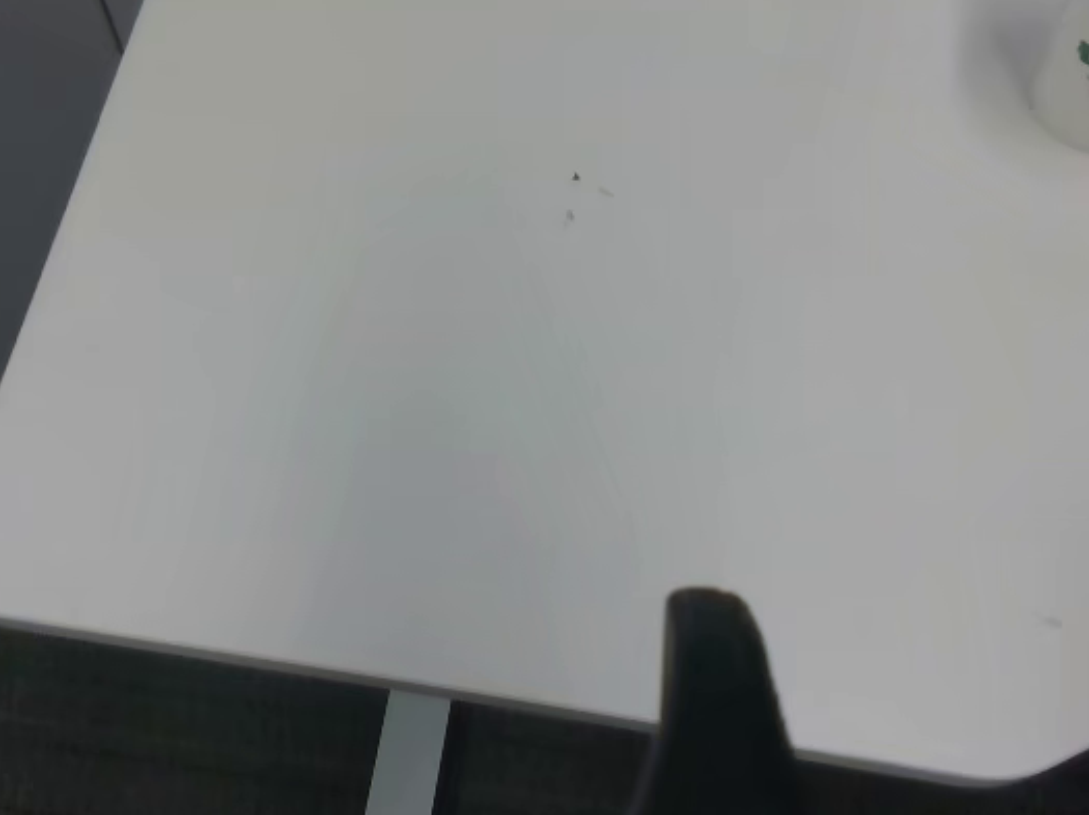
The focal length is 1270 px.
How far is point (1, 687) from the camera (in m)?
1.248
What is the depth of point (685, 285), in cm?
54.5
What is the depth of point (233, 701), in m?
1.242
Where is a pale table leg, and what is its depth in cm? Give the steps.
Location: (399, 811)
Endpoints: (373, 779), (434, 790)
Span in pixels = √((434 − 373)² + (790 − 779)²) = 62 px
True span ≈ 5.8 cm
Depth = focal length × true span / span in pixels = 1270 × 5.8 / 62 = 118.8 cm
